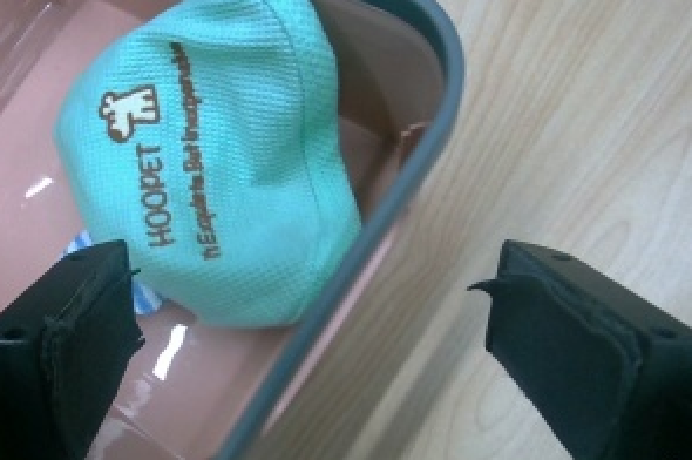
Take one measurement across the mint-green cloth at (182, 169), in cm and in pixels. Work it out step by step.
Physical span ≈ 10.1 cm
Opposite edges: (74, 185), (339, 146)
Apparent span = √((339 - 74)² + (185 - 146)²) = 268 px
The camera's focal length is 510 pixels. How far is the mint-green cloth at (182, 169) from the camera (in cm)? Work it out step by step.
Depth = focal length · physical span / apparent span = 510 · 10.1 / 268 = 19.2 cm
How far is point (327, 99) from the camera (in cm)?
17.7
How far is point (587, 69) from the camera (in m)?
0.224
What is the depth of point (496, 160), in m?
0.225
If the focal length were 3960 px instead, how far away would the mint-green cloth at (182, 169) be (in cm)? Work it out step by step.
Depth = focal length · physical span / apparent span = 3960 · 10.1 / 268 = 149.2 cm
